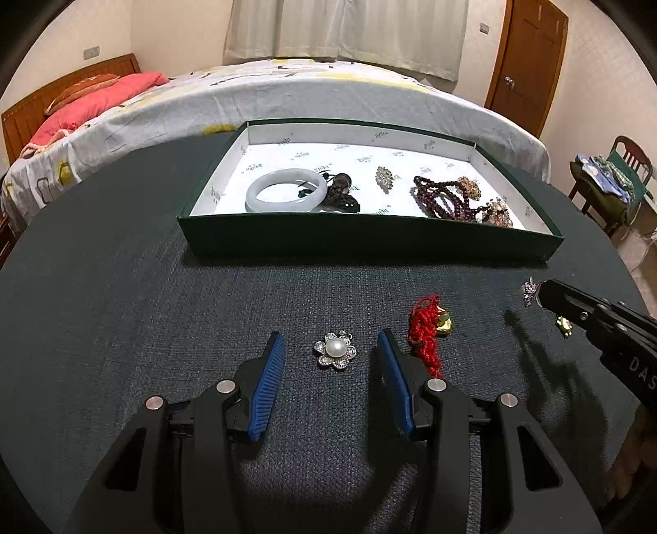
* **front-most of the jewelry at pixel (288, 175), the silver brooch at pixel (336, 351):** The silver brooch.
* **width of the silver brooch at pixel (336, 351):** 2 cm.
* **the silver brooch at pixel (336, 351) distance from the jewelry at pixel (288, 175):** 17 cm.
